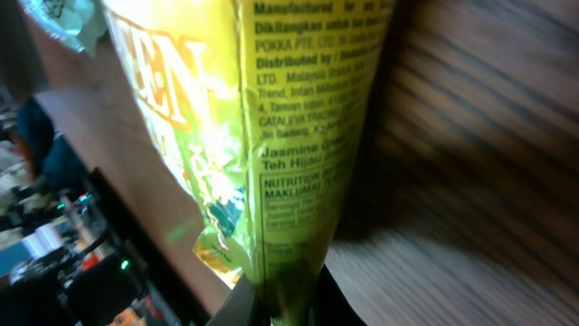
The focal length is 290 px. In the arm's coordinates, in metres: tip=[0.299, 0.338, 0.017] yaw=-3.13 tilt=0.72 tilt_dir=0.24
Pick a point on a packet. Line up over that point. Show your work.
Packet: at (250, 71)
Spot straight below the gripper: (332, 223)
Offset right in the picture ≈ 0.003 m
Offset up in the picture ≈ 0.067 m
Picture right, in the arm's axes = (cos(yaw), sin(yaw)) = (cos(-3.13), sin(-3.13)) = (-1.000, -0.012)
Picture up, in the arm's axes = (-sin(yaw), cos(yaw)) = (0.012, -1.000)
Move = offset right · picture right + offset up · picture up = 0.003 · (-1.000, -0.012) + 0.067 · (0.012, -1.000) = (-0.002, -0.067) m
Target = tip + move = (0.299, 0.338) + (-0.002, -0.067) = (0.297, 0.271) m
Distance to move = √((-0.002)² + (-0.067)²) = 0.067 m
Lined up already (within 0.02 m)? 0.067 ≥ 0.02, so no
